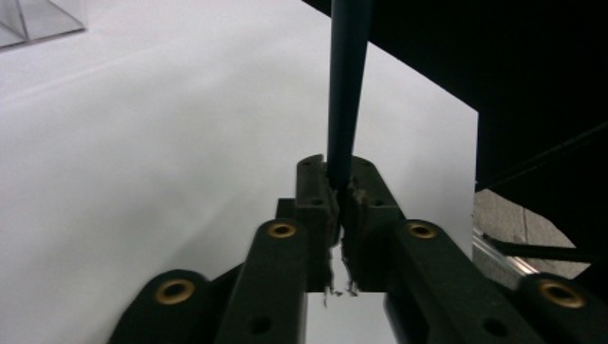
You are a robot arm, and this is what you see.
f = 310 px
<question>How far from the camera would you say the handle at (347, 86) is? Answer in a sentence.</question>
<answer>Judging by eye, the handle at (347, 86) is 0.078 m from the camera.</answer>
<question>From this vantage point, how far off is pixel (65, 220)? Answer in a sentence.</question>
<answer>Seen from the camera, pixel (65, 220) lies at a depth of 0.139 m.</answer>
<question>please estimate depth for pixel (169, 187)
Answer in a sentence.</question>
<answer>The estimated depth of pixel (169, 187) from the camera is 0.169 m.</answer>
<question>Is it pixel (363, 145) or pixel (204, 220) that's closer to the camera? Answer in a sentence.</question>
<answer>Comparing pixel (363, 145) and pixel (204, 220), the smaller distance from the camera belongs to pixel (204, 220).</answer>
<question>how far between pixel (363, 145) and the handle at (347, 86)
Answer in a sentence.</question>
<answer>The distance separating pixel (363, 145) and the handle at (347, 86) is roughly 0.188 m.</answer>
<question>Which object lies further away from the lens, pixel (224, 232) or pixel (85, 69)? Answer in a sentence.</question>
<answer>Of pixel (224, 232) and pixel (85, 69), the one with the larger depth is pixel (85, 69).</answer>
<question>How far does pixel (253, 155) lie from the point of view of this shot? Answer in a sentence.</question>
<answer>Pixel (253, 155) is at a depth of 0.207 m.</answer>
